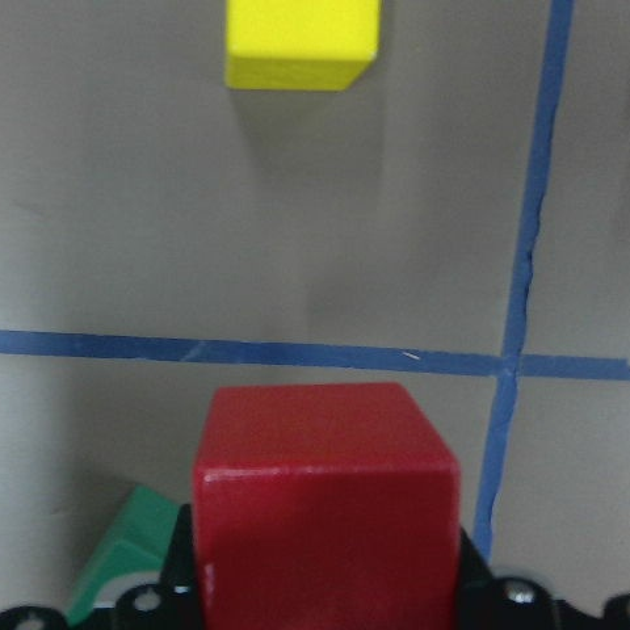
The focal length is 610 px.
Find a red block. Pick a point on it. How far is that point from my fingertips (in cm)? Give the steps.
Where the fingertips would meet: at (311, 534), depth ≈ 16.0 cm
Red block: at (327, 484), depth ≈ 11.3 cm
Ahead = object depth - fingertip depth = 11.3 - 16.0 = -4.7 cm
Right of the fingertips ≈ -0.1 cm
Down from the fingertips ≈ -2.7 cm
Total distance = √(ahead² + right² + down²) = √((-4.7)² + (-0.1)² + (-2.7)²) = 5.4 cm
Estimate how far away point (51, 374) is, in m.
0.23
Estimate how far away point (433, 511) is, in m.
0.11
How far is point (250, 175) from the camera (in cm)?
22.9
